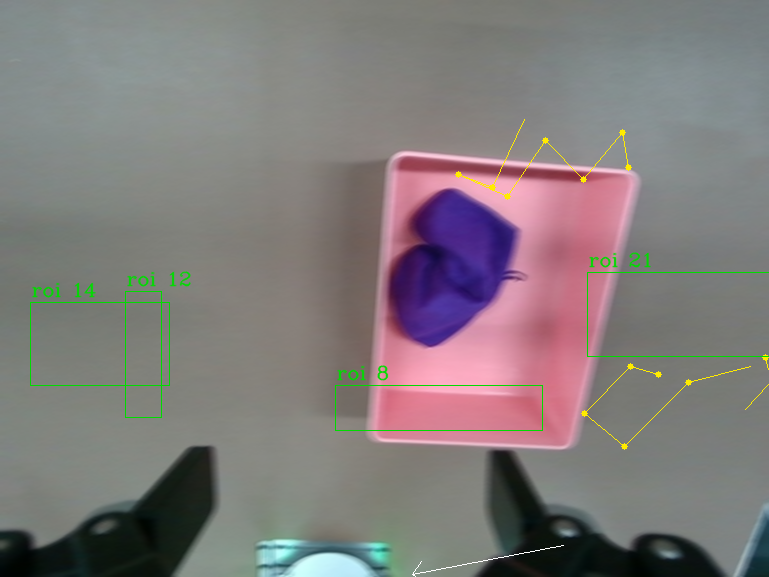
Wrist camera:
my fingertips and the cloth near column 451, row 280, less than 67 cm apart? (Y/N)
Y
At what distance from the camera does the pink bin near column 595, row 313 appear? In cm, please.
50.3 cm
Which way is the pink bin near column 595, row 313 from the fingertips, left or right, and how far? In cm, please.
right 24.0 cm
